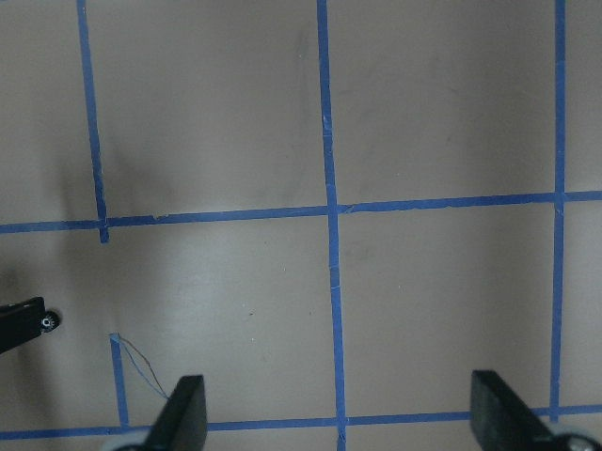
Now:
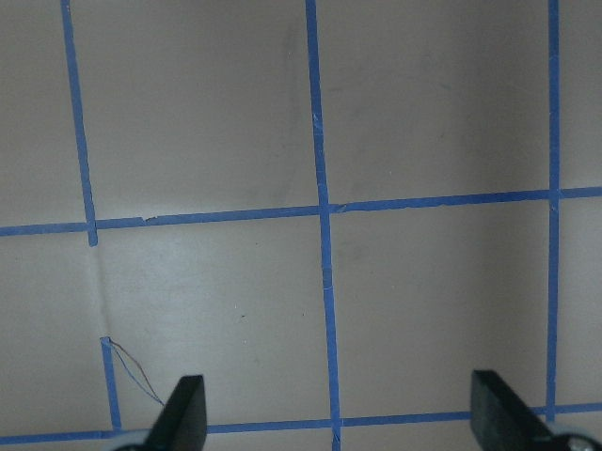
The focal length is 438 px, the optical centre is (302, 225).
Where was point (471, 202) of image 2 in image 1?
[477, 204]
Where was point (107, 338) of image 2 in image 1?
[116, 334]
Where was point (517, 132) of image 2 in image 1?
[523, 135]
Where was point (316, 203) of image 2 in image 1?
[324, 203]
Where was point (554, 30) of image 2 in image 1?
[560, 36]
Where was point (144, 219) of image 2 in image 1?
[155, 217]
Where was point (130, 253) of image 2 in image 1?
[140, 250]
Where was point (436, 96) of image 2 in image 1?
[444, 99]
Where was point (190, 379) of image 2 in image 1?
on the gripper
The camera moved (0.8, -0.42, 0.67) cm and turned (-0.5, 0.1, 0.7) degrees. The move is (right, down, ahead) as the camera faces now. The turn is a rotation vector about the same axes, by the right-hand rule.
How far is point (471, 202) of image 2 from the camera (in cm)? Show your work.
Same point in image 1: (477, 204)
Lens distortion: small
With the camera's turn undone = (477, 204) rotated by (0.5, -0.1, -0.7) degrees = (476, 198)
Parallax in x = 476 - 471 = 5 px, too small to triangulate
Estimated depth ≈ 45.5 cm
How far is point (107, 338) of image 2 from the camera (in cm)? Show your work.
Same point in image 1: (116, 334)
Lens distortion: small
With the camera's turn undone = (116, 334) rotated by (0.5, -0.1, -0.7) degrees = (117, 332)
Parallax in x = 117 - 107 = 10 px
Pixels from centre = 117 - 302 = -185 px
Depth = (focal length * move right - pixels from centre * move ahead) / parallax = (438 * 0.8 - (-185) * 0.67) / 10 = (350.4 - (-123.95)) / 10 = 474.35 / 10 = 47.4 cm
